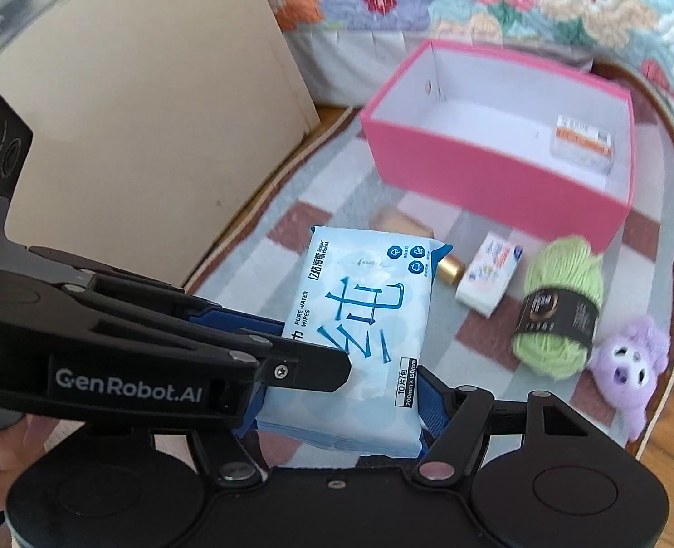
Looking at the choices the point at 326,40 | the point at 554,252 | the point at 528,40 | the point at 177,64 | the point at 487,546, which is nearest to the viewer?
the point at 487,546

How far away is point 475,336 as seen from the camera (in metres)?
0.296

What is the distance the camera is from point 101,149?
270mm

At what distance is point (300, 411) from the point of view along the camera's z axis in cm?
12.2

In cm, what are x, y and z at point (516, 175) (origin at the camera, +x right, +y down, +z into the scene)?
(16.1, -9.1, 26.4)

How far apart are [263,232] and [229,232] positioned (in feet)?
0.198

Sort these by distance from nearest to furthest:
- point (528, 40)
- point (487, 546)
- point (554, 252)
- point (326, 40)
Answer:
point (487, 546)
point (554, 252)
point (528, 40)
point (326, 40)

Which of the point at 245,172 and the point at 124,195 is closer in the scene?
the point at 124,195

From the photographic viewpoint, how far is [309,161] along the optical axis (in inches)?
18.77

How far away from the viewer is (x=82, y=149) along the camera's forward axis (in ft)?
0.828

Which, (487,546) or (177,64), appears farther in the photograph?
(177,64)

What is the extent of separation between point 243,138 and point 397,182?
0.213 meters

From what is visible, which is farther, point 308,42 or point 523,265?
point 308,42

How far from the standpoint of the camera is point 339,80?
0.484 metres

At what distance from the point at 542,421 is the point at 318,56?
1.832 ft

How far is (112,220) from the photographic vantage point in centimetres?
31.3

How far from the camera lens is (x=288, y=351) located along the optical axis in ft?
0.363

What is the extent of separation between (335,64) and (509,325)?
0.450 metres

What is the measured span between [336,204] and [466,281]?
194 millimetres

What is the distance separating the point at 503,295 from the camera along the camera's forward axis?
28.8 centimetres

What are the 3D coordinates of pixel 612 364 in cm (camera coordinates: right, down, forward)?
(24.0, 7.4, 21.1)

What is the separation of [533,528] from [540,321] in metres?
0.226

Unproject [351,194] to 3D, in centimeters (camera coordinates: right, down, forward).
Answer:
(1.9, -10.1, 42.1)
